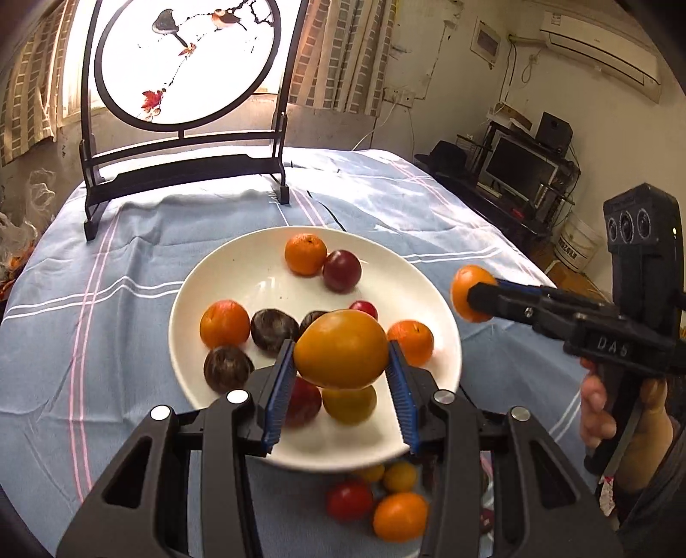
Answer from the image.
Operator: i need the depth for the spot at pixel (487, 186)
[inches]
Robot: 44.4 inches
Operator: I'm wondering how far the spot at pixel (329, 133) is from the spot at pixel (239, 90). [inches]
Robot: 33.9 inches
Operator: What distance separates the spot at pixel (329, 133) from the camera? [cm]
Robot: 108.7 centimeters
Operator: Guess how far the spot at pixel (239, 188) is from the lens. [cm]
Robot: 43.9 centimeters
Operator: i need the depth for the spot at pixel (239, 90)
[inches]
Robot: 12.6 inches
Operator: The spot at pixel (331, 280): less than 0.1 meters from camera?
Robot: no
